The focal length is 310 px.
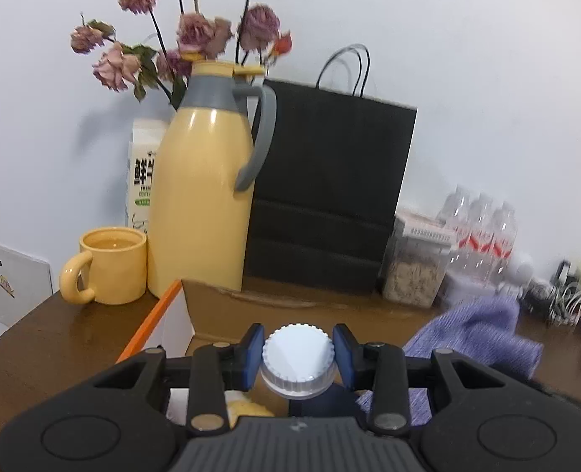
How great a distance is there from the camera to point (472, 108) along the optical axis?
1.753ft

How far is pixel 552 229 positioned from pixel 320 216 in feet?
2.03

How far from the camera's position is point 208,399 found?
6.6cm

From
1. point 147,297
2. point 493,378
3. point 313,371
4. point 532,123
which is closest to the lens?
point 493,378

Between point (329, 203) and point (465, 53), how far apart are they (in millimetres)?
455

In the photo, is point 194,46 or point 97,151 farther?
point 97,151

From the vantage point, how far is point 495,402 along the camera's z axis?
0.06 m

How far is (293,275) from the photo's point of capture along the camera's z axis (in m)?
0.52

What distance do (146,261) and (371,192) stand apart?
1.152 ft

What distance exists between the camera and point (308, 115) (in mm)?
470

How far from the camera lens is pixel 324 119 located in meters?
0.47

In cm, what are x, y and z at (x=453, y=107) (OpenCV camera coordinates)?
(33.0, -26.9, 53.8)

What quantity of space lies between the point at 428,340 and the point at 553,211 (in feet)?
2.31

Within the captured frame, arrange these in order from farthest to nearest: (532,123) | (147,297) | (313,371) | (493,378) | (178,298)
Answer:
(532,123) > (147,297) > (178,298) > (313,371) > (493,378)

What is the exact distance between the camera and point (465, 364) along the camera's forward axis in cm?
8.1

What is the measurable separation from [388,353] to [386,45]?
0.61 metres

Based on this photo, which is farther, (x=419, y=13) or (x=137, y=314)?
(x=419, y=13)

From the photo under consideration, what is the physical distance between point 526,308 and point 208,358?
774 mm

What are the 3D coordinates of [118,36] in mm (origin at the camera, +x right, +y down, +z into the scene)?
(-394, -463, 526)

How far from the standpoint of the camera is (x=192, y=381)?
0.244 feet

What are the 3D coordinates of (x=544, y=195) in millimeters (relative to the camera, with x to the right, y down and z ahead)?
(609, -110, 565)

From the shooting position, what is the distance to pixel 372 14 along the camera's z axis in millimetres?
497
